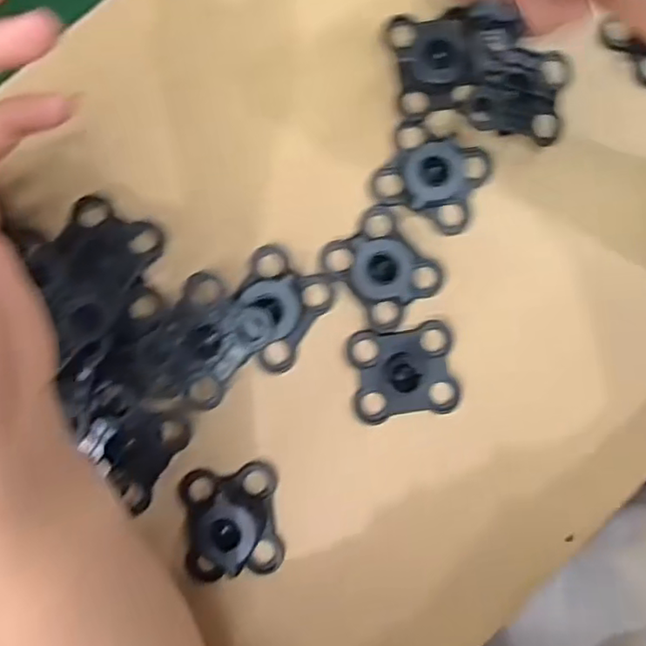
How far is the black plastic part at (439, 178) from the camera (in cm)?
32.4
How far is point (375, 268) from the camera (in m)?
0.312
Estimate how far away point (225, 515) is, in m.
0.305
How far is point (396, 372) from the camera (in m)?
0.312
